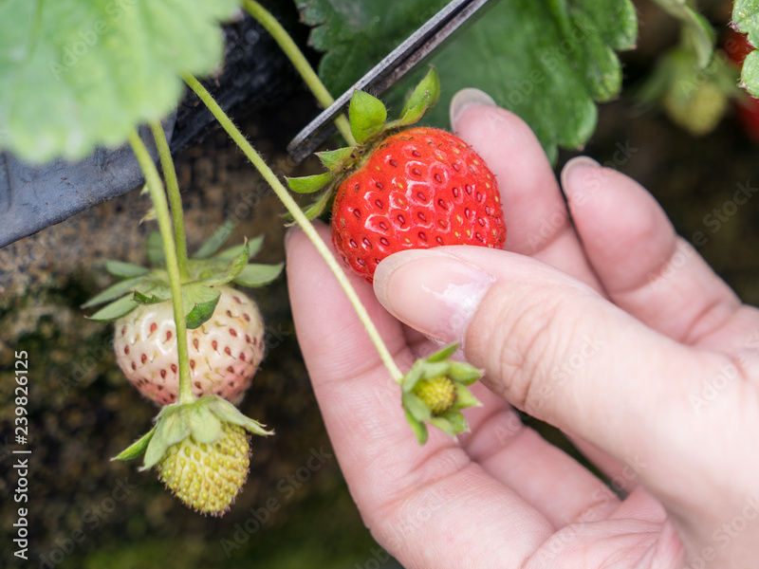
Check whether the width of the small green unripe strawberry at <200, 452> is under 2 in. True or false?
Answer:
true
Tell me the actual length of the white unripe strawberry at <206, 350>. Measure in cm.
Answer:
2.7 cm
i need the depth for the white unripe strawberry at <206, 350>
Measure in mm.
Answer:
182 mm
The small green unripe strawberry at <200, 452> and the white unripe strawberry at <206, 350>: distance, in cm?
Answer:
2.0 cm
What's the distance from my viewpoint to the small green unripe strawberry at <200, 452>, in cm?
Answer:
16.9 cm
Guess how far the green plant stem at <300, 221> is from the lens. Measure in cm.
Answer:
16.0 cm
